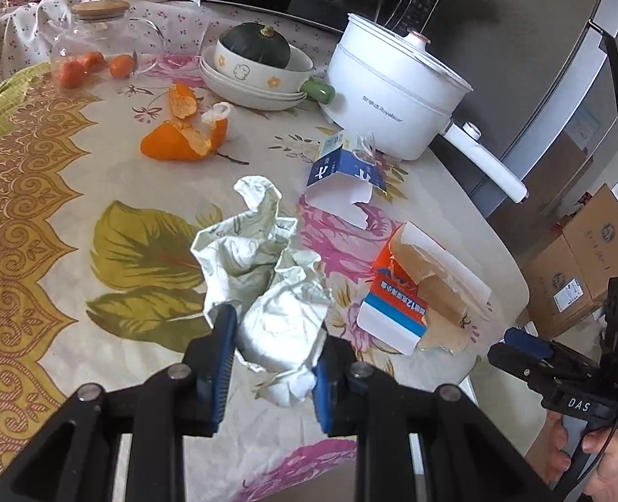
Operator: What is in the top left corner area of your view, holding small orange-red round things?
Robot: A clear glass jar or pitcher
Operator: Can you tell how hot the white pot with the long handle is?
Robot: No, I can't tell its temperature from the photo.
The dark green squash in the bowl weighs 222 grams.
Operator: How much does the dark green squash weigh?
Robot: 222 grams
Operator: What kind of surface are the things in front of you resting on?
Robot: They are on a table covered with a flower-patterned tablecloth.
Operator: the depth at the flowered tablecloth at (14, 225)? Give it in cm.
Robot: About 15.6 cm.
